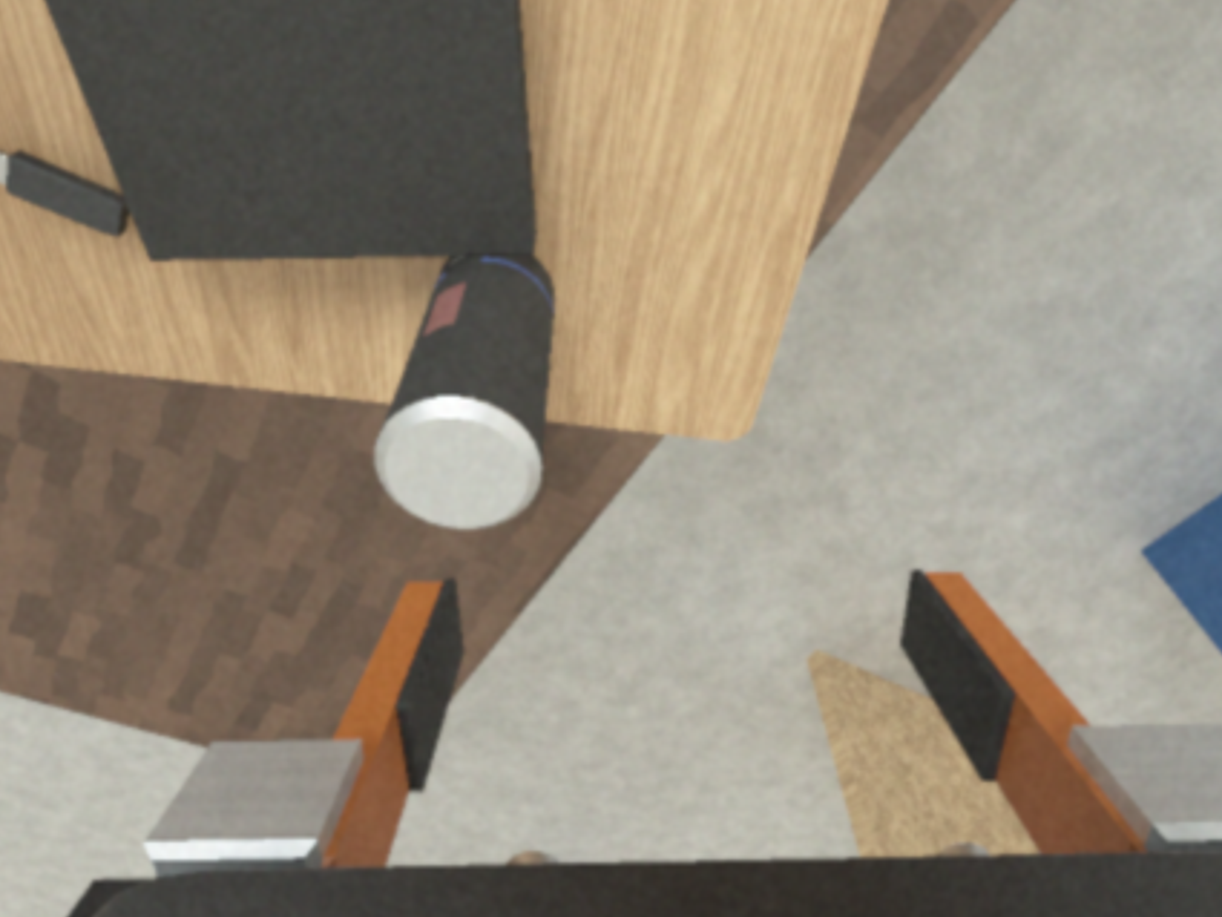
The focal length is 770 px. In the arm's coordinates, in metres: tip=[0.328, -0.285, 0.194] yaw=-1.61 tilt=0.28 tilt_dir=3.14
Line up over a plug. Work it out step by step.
Plug: at (56, 188)
Going straight down, the gripper lands at: (626, 146)
Error right in the image: about -0.228 m
Error up in the image: about -0.009 m
Image right, in the arm's axes = (cos(yaw), sin(yaw)) = (cos(-1.61), sin(-1.61)) = (-0.039, -0.999)
Image up, in the arm's axes = (-sin(yaw), cos(yaw)) = (0.999, -0.039)
Move = error right * image right + error up * image up = -0.228 * (-0.039, -0.999) + (-0.009) * (0.999, -0.039) = (0.000, 0.228) m
Goal = tip + move = (0.328, -0.285) + (0.000, 0.228) = (0.328, -0.057) m
Length of the move = sqrt(0.000^2 + 0.228^2) = 0.228 m
Already lined up (within 0.02 m)? 0.228 >= 0.02, so no
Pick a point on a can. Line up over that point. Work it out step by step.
Can: at (472, 395)
Going straight down, the gripper lands at: (626, 146)
Error right in the image: about -0.052 m
Error up in the image: about -0.036 m
Image right, in the arm's axes = (cos(yaw), sin(yaw)) = (cos(-1.61), sin(-1.61)) = (-0.039, -0.999)
Image up, in the arm's axes = (-sin(yaw), cos(yaw)) = (0.999, -0.039)
Move = error right * image right + error up * image up = -0.052 * (-0.039, -0.999) + (-0.036) * (0.999, -0.039) = (-0.034, 0.053) m
Goal = tip + move = (0.328, -0.285) + (-0.034, 0.053) = (0.294, -0.232) m
Length of the move = sqrt((-0.034)^2 + 0.053^2) = 0.063 m
Already lined up (within 0.02 m)? 0.063 >= 0.02, so no
